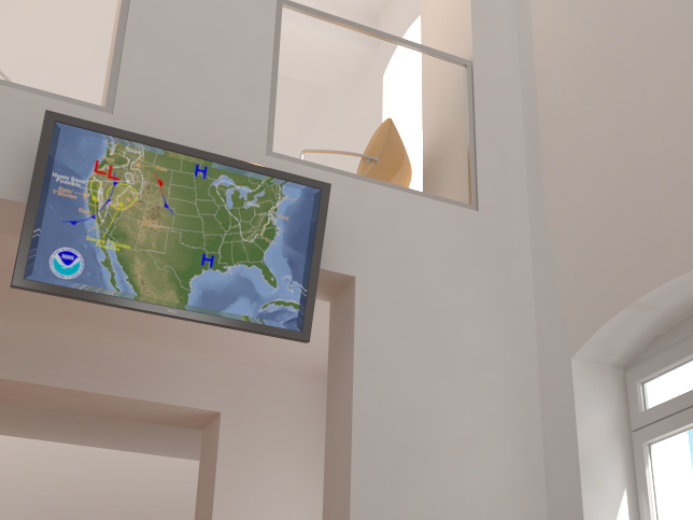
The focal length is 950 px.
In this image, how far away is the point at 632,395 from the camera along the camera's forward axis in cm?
495

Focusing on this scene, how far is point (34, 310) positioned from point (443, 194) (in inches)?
114

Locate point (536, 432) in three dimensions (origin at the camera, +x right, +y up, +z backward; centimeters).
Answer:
(102, -93, -506)

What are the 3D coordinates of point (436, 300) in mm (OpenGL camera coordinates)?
(489, -223, -5167)

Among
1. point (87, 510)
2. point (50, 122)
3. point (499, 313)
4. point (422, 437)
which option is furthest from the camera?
point (87, 510)

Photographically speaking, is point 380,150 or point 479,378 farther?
point 380,150

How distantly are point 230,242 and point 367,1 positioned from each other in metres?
4.93

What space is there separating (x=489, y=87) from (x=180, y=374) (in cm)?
302

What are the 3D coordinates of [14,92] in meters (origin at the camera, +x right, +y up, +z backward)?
(-1.58, 0.80, -4.69)

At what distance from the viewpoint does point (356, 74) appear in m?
5.66

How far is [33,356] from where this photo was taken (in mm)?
6650

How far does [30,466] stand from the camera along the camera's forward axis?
10.1m

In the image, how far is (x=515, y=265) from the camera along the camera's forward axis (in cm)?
551

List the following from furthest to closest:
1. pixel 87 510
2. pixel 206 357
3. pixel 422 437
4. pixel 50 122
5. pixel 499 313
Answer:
pixel 87 510 → pixel 206 357 → pixel 499 313 → pixel 422 437 → pixel 50 122

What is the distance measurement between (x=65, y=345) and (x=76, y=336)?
4.2 inches

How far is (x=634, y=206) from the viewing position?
15.6 ft

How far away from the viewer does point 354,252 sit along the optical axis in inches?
200

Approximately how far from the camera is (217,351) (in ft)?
23.1

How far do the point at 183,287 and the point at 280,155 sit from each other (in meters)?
1.05

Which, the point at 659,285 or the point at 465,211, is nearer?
the point at 659,285

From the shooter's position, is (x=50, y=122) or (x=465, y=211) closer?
(x=50, y=122)

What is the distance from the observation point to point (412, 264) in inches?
205

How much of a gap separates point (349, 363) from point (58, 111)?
6.16 feet
